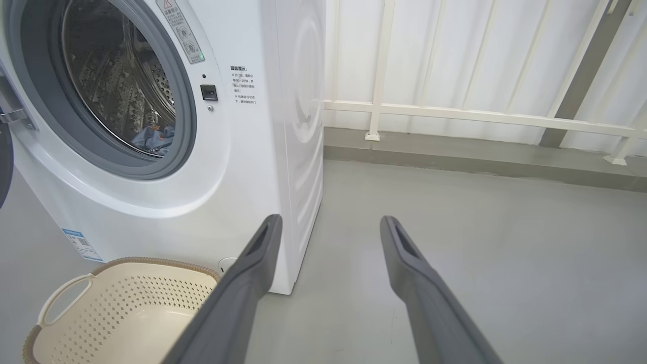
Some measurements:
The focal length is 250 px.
> How far off is point <488, 330> from the white railing at pixel <480, 117> in centimetres?
83.1 centimeters
> For this image, determine the depth of the low grey kerb at pixel <480, 159>. (in centimetres)
96.9 centimeters
> Measure how far the low grey kerb at pixel <480, 159> and point <154, 186> are from each other. (in centimetres)
107.4 centimeters
